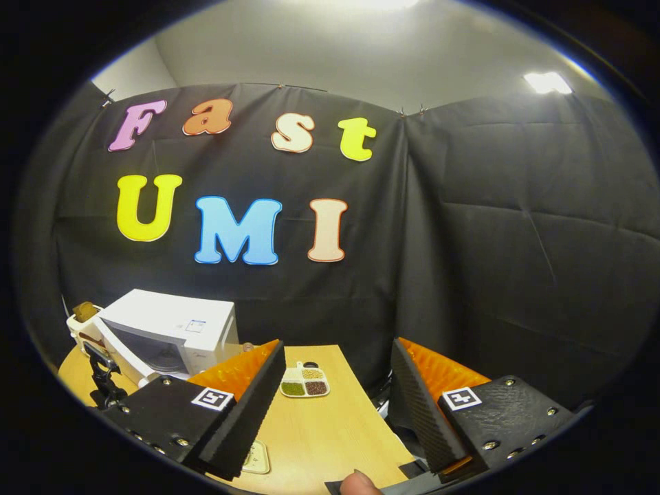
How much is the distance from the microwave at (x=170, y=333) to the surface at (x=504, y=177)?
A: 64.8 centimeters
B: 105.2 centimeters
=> B
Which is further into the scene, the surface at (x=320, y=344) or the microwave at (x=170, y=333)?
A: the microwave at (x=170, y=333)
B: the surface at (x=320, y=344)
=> B
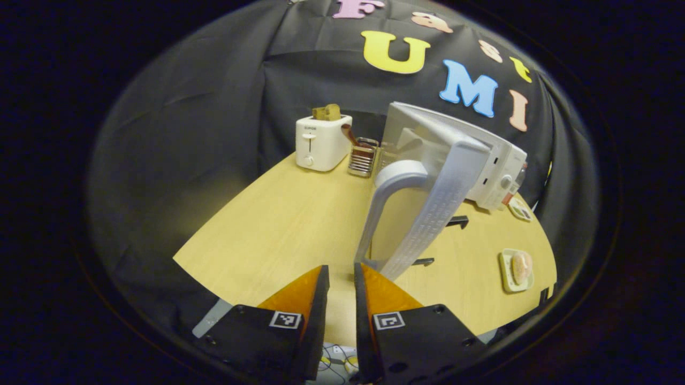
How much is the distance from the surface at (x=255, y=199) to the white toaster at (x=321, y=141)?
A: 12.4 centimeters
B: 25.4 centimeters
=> B
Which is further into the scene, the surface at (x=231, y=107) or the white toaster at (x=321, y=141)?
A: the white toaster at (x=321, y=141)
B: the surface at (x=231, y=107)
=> B
